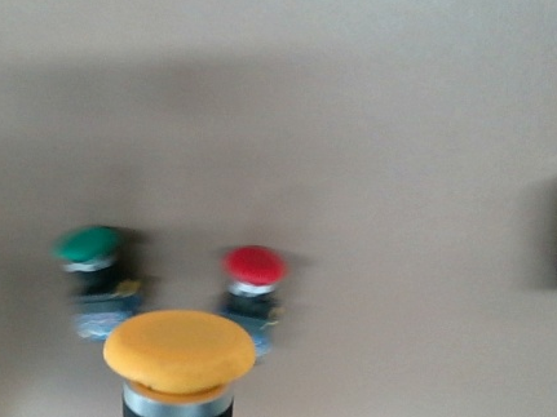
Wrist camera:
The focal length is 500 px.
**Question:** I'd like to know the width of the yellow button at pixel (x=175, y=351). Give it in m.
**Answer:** Roughly 0.038 m.

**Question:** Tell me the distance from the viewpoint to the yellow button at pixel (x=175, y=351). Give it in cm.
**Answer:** 12.3 cm.

